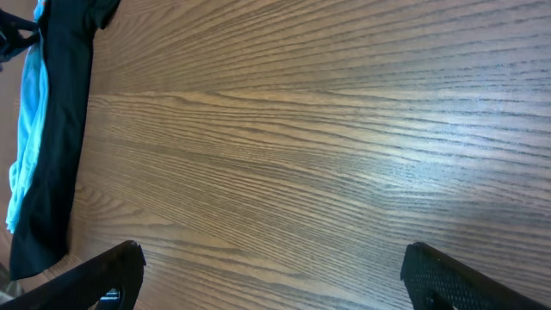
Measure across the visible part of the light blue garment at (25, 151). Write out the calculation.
True size ≈ 35.8 cm
Edges: (16, 224), (41, 37)
Size in pixels = √((41 − 16)² + (224 − 37)²) = 189 px
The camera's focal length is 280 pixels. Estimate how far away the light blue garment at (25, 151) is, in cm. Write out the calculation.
Distance from the camera = focal length × true size ÷ size in pixels = 280 × 35.8 ÷ 189 = 53.0 cm
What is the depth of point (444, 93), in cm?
19.7
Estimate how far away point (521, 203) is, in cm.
17.0
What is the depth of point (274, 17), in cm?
28.5
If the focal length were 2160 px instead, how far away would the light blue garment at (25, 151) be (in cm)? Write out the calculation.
Distance from the camera = focal length × true size ÷ size in pixels = 2160 × 35.8 ÷ 189 = 409.1 cm
